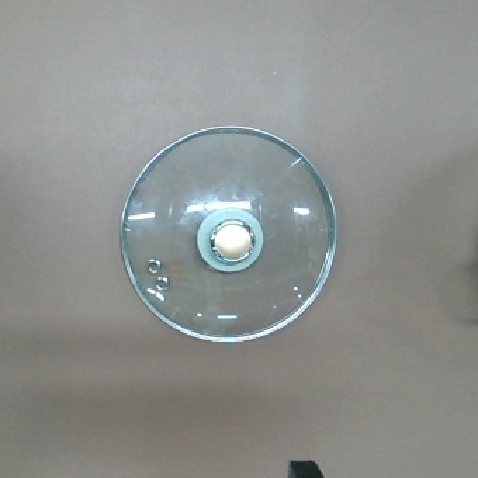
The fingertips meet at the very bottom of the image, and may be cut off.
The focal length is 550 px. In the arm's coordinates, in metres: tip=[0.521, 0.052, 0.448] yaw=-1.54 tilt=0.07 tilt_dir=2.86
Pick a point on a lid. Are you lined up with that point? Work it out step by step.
Lid: pixel (229, 229)
Where the gripper would land: (162, 262)
Offset right in the picture ≈ 0.070 m
Offset up in the picture ≈ 0.039 m
Picture right, in the arm's axes = (cos(yaw), sin(yaw)) = (cos(-1.54), sin(-1.54)) = (0.031, -1.000)
Picture up, in the arm's axes = (-sin(yaw), cos(yaw)) = (1.000, 0.031)
Move = offset right * picture right + offset up * picture up = 0.070 * (0.031, -1.000) + 0.039 * (1.000, 0.031) = (0.041, -0.069) m
Target = tip + move = (0.521, 0.052) + (0.041, -0.069) = (0.562, -0.017) m
Distance to move = sqrt(0.041^2 + (-0.069)^2) = 0.080 m
Lined up (within 0.02 m)? 0.080 >= 0.02, so no
